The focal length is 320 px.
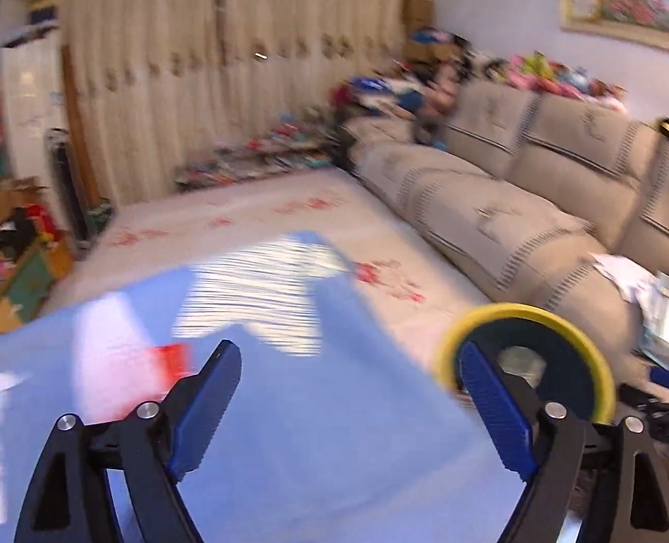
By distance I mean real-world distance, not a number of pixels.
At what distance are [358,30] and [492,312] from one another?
2775mm

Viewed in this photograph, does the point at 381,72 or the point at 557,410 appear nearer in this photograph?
the point at 557,410

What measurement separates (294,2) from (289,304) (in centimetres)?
273.7

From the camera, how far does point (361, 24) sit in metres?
2.113

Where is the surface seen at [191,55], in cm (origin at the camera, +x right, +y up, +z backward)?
(-117.9, 172.3, -191.1)

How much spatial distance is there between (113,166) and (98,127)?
385mm

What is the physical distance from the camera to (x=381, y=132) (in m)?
1.895

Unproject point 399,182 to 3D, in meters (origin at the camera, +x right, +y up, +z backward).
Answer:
(0.329, 0.452, -1.542)

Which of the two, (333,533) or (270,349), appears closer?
(333,533)

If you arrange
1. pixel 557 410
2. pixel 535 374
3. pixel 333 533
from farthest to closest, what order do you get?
pixel 535 374 > pixel 333 533 > pixel 557 410

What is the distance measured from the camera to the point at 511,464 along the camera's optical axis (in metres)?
0.062

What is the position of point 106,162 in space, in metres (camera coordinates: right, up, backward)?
(-1.933, 0.901, -2.037)

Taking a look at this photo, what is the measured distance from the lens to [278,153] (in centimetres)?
230.0

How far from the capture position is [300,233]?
0.388m

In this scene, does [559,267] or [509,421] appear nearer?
[509,421]

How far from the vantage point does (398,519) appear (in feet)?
0.496

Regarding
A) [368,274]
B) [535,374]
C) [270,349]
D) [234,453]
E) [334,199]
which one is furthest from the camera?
[334,199]

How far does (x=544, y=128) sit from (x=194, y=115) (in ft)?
8.370

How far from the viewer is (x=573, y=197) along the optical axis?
108.0 centimetres

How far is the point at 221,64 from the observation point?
206.2 centimetres

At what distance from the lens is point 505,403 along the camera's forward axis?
7.3 cm

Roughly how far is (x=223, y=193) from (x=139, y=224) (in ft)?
2.111

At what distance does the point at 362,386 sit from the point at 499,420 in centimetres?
17.4
